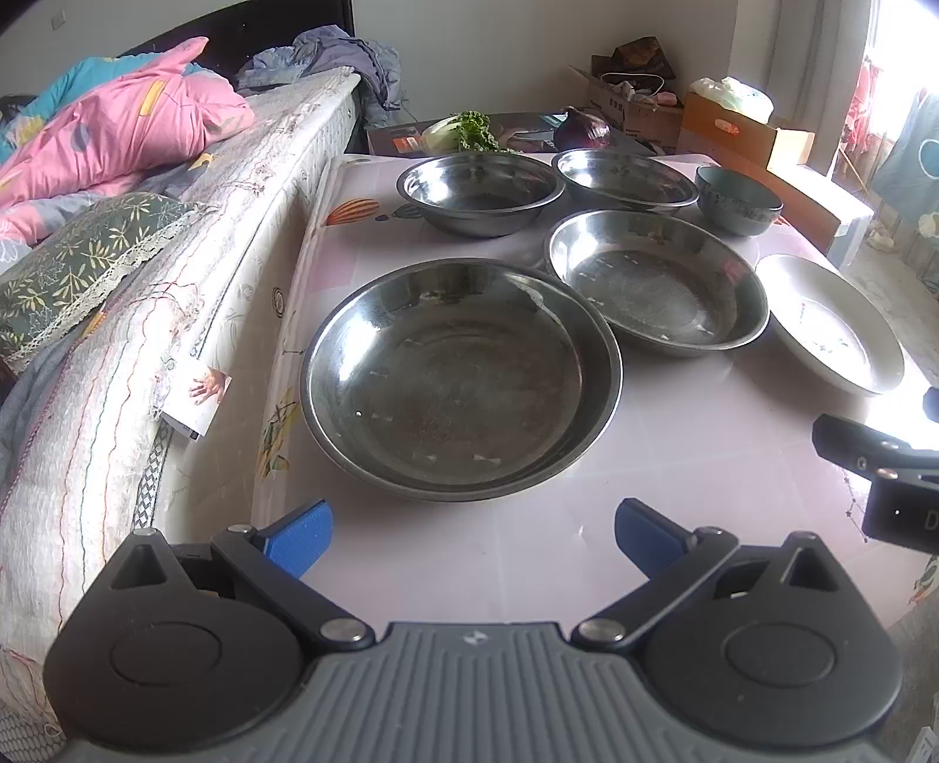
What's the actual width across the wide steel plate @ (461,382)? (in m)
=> 0.196 metres
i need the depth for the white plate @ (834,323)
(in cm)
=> 32.7 centimetres
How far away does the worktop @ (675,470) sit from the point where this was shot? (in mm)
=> 252 millimetres
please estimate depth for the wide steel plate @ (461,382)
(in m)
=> 0.297 metres
